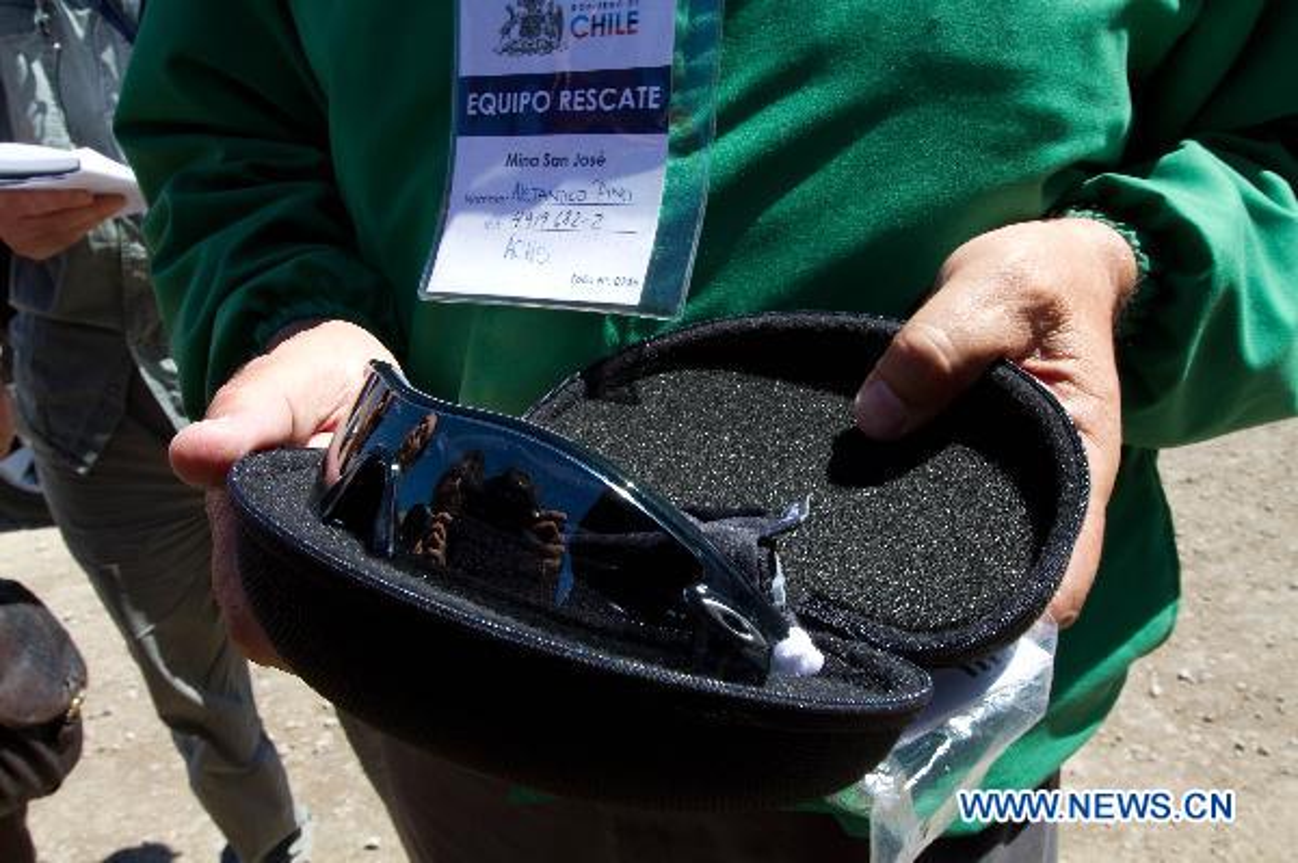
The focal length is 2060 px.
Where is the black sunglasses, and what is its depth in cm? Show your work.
Pixel: (541, 530)
Opposite edges: (338, 431), (779, 639)
Span in the image = sqrt((779 - 338)^2 + (639 - 431)^2) = 488 px
Actual span ≈ 12.0 cm
Distance = focal length * actual span / span in the image = 2060 * 12.0 / 488 = 50.7 cm
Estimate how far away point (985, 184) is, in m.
0.635
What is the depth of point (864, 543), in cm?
58.4
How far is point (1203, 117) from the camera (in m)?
0.681
